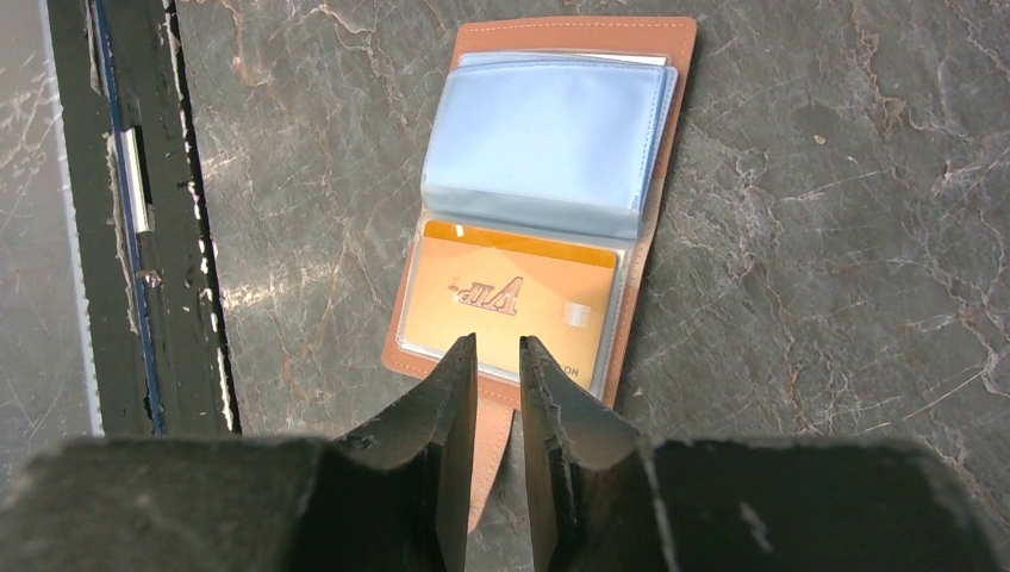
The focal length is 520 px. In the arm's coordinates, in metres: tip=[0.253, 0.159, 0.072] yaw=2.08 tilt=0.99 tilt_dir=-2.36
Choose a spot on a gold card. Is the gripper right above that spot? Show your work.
Gold card: pixel (503, 285)
Going straight down, the gripper lands at: (559, 335)
Error right in the picture ≈ -0.019 m
Error up in the picture ≈ 0.021 m
Picture right, in the arm's axes = (cos(yaw), sin(yaw)) = (cos(2.08), sin(2.08)) = (-0.487, 0.873)
Picture up, in the arm's axes = (-sin(yaw), cos(yaw)) = (-0.873, -0.487)
Move = error right * picture right + error up * picture up = -0.019 * (-0.487, 0.873) + 0.021 * (-0.873, -0.487) = (-0.009, -0.027) m
Target = tip + move = (0.253, 0.159) + (-0.009, -0.027) = (0.244, 0.132) m
Distance to move = sqrt((-0.009)^2 + (-0.027)^2) = 0.028 m
Lined up (within 0.02 m)? 0.028 >= 0.02, so no
